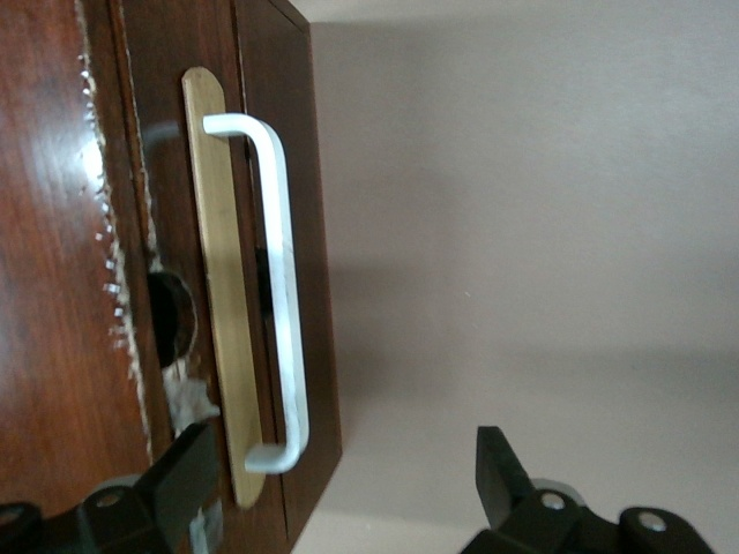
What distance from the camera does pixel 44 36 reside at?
0.449 ft

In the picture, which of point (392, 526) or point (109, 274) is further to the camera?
point (392, 526)

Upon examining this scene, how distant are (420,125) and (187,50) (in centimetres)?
17.6

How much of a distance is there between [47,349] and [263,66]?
18.1 cm

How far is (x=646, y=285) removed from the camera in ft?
0.991

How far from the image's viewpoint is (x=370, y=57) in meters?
0.318

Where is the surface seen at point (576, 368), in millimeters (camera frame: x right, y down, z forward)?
(148, 63, 323)

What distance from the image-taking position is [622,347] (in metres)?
0.313

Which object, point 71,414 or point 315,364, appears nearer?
point 71,414

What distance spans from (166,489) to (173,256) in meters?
0.089

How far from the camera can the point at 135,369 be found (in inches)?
6.12

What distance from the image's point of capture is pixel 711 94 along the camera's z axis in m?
0.274

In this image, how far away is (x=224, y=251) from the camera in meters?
0.204

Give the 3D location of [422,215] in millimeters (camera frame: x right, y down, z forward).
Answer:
(36, -49, 330)

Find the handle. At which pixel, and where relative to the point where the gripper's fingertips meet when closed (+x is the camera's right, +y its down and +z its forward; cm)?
[283, 290], offset (-2.9, -5.9, 3.1)

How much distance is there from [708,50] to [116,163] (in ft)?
1.082

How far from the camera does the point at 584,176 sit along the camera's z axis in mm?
299

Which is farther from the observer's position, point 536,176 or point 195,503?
point 536,176
